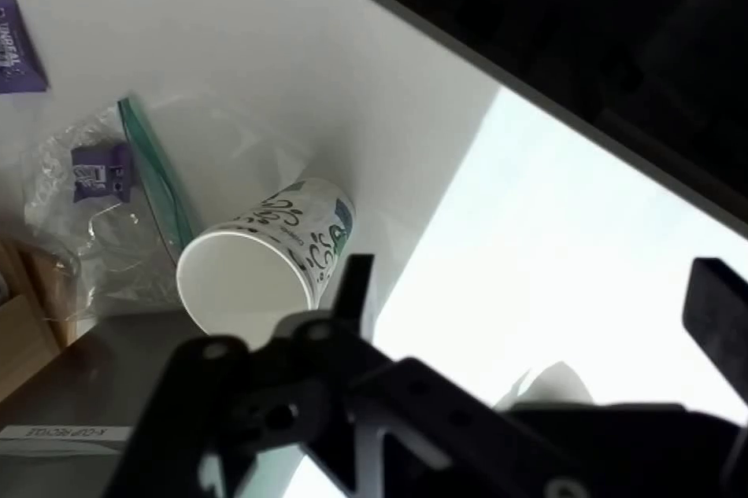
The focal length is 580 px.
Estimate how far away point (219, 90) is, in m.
0.432
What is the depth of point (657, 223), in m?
0.403
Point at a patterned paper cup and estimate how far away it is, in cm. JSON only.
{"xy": [257, 264], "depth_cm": 35.2}
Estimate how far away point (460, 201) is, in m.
0.429
